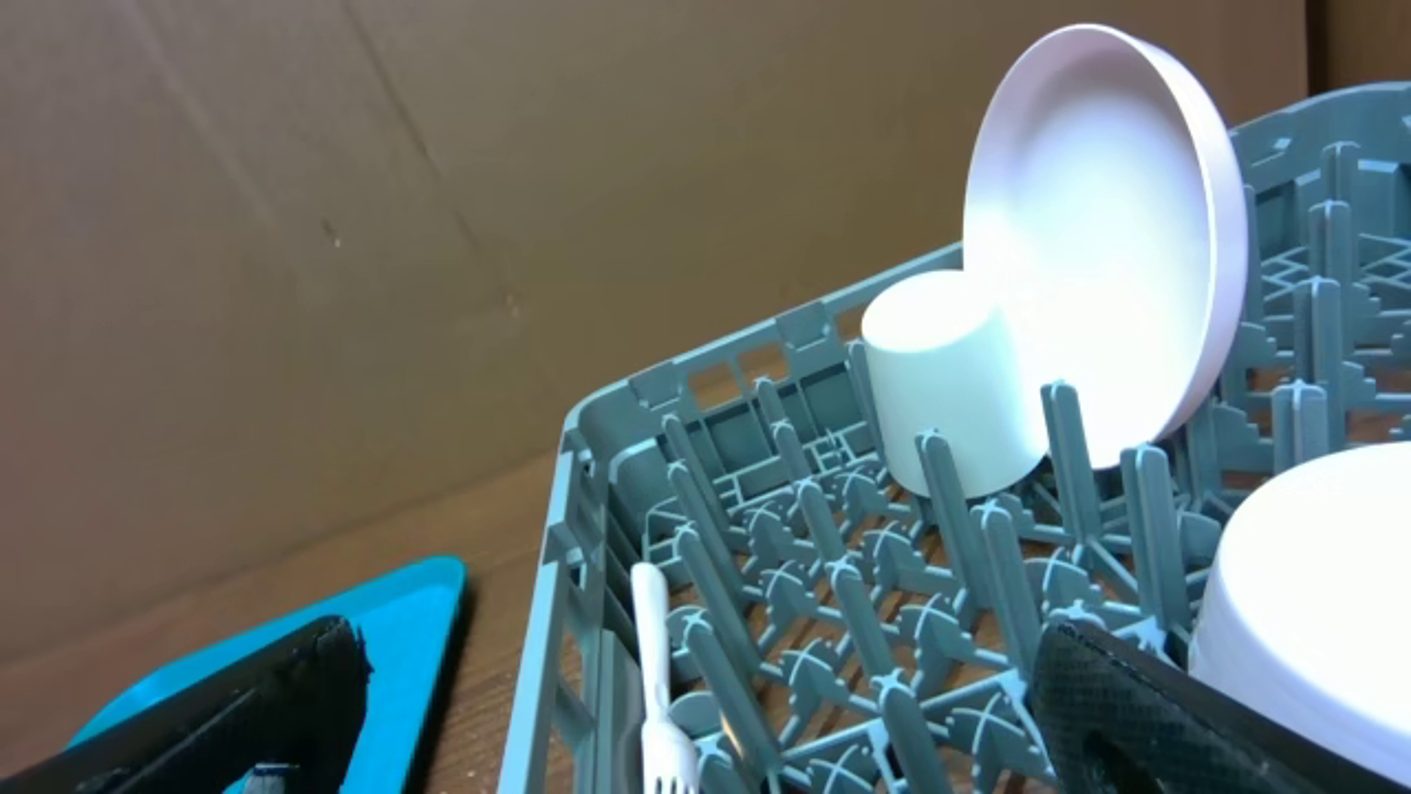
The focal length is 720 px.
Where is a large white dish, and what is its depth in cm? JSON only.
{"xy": [1105, 190], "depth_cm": 30.1}
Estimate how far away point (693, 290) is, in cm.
58.9
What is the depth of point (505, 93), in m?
0.516
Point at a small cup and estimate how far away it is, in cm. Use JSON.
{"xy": [953, 382], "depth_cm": 29.4}
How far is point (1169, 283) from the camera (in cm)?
26.9
